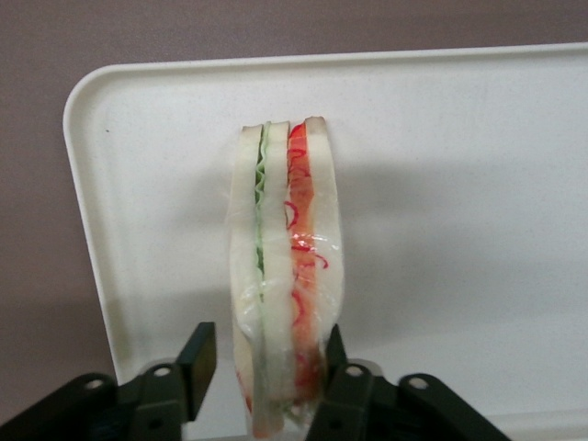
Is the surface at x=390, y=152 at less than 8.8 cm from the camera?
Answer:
no
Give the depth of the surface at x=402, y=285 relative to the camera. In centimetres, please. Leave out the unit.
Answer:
23.1
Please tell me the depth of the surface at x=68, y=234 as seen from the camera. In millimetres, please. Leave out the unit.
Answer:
216
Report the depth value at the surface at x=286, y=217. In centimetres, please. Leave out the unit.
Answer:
14.4
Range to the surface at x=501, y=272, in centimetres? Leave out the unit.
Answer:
23.2
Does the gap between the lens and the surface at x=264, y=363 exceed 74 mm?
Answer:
yes
